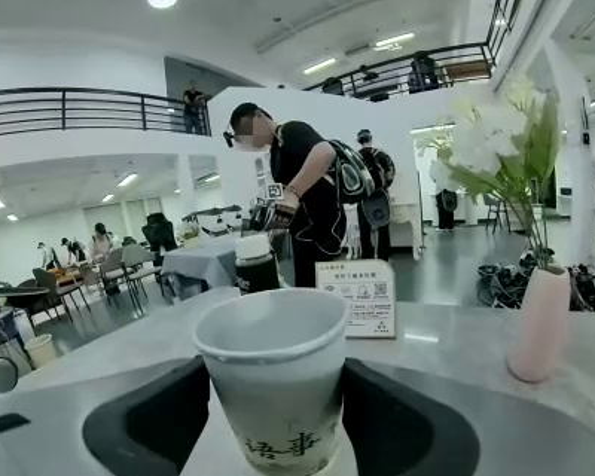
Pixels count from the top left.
1. Camera-to-surface at [372, 164] range?
2.62 m
2. What's the distance from my viewpoint to the surface at [238, 415]?
0.07 m
3. Which object has the greater depth, the surface at [128, 75] or the surface at [244, 429]?
The surface at [128, 75]
4. What's the depth to the surface at [253, 304]?
0.10 m
5. How far does the surface at [238, 415] sit from the surface at [252, 48]?
7.91 m
6. Give me the range from the camera to the surface at [72, 329].
1.87 m
